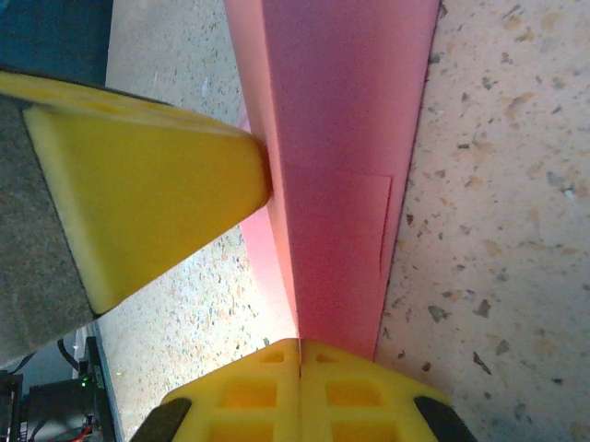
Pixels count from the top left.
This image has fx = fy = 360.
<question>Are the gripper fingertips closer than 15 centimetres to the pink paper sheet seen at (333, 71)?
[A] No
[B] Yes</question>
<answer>B</answer>
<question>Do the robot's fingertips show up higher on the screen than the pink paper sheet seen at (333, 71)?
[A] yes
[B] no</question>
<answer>B</answer>
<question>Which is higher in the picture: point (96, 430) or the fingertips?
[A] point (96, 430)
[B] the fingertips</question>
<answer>B</answer>
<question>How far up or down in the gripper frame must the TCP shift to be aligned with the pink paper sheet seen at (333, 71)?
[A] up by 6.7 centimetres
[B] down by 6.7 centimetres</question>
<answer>A</answer>
